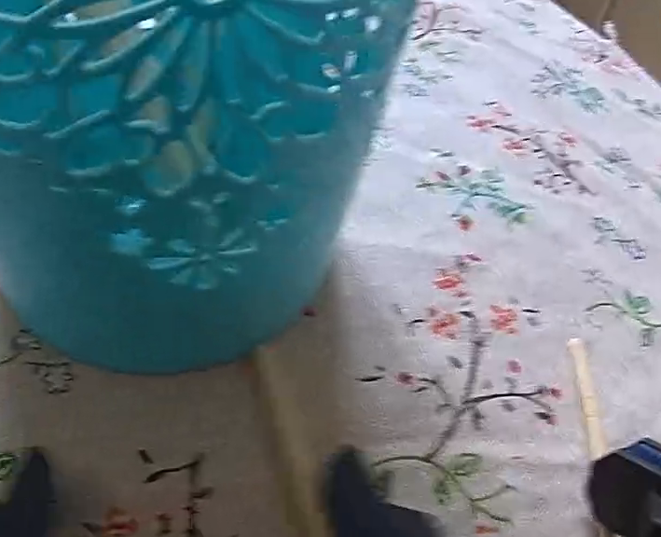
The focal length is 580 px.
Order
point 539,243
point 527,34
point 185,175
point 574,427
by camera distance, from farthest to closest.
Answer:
point 527,34 > point 539,243 > point 574,427 > point 185,175

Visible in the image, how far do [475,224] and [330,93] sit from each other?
114mm

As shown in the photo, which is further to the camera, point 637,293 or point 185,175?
point 637,293

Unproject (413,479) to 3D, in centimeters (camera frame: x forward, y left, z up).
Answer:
(13.0, -2.2, -4.9)

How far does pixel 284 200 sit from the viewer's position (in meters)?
0.11

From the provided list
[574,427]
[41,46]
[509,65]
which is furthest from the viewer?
[509,65]

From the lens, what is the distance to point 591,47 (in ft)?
1.07

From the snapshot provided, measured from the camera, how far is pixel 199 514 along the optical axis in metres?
0.12

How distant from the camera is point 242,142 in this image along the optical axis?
88 millimetres

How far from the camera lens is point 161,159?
0.276ft

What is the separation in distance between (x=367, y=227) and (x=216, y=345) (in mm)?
70

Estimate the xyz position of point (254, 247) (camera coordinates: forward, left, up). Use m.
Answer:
(0.112, 0.015, 0.004)

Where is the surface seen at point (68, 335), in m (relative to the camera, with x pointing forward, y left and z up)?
(0.127, 0.063, -0.016)

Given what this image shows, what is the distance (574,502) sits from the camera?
0.13m

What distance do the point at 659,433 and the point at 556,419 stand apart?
3.9 centimetres

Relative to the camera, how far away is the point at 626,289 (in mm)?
187

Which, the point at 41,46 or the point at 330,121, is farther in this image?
the point at 330,121

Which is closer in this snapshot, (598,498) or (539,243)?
(598,498)

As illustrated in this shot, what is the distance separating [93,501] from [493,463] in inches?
3.83

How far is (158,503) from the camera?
11.5 centimetres

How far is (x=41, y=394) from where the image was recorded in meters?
0.13

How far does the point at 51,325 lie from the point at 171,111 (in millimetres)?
76
